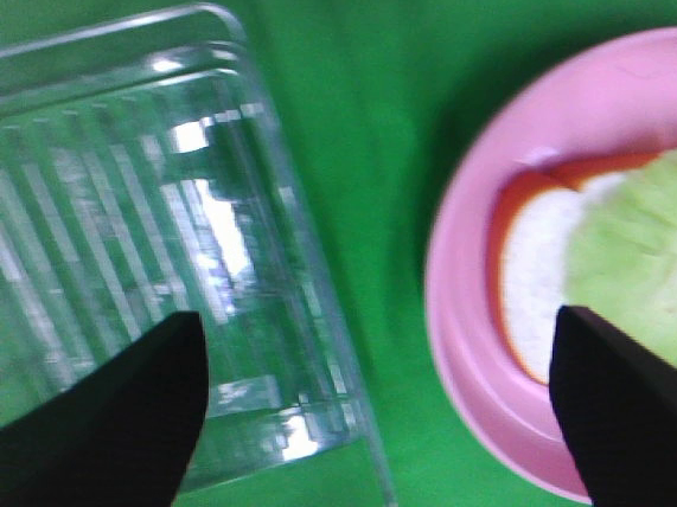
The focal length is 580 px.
Could you tell me the side and height adjustment to line the gripper up with the plate located at (644,91)?
Options: 114 millimetres to the left and 26 millimetres down | 114 millimetres to the right and 26 millimetres down | 114 millimetres to the left and 26 millimetres up | 114 millimetres to the right and 26 millimetres up
114 millimetres to the right and 26 millimetres up
What distance along the pointing axis separates the jaws from the plate located at (644,91)?
Options: 143 millimetres | 36 millimetres | 72 millimetres
143 millimetres
